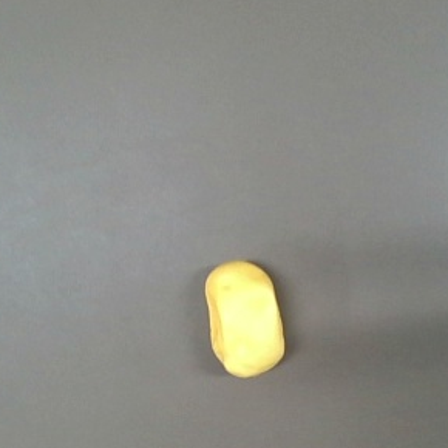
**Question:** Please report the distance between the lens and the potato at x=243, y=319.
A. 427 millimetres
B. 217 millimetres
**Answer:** A. 427 millimetres

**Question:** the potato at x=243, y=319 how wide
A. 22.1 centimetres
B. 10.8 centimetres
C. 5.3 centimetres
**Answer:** C. 5.3 centimetres

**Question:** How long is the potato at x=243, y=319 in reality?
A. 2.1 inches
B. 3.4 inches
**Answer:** B. 3.4 inches

